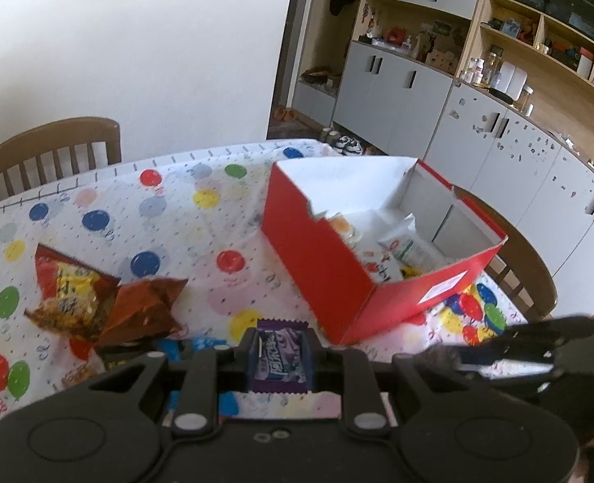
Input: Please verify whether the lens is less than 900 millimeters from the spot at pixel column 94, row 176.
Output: Yes
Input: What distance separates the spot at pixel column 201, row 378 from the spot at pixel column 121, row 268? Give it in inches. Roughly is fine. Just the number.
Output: 12
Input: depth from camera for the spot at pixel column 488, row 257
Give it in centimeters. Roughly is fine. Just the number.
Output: 35
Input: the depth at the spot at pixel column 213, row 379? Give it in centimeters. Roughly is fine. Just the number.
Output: 8
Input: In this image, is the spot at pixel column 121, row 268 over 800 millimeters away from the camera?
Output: No
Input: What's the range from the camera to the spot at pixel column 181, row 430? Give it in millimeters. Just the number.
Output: 52
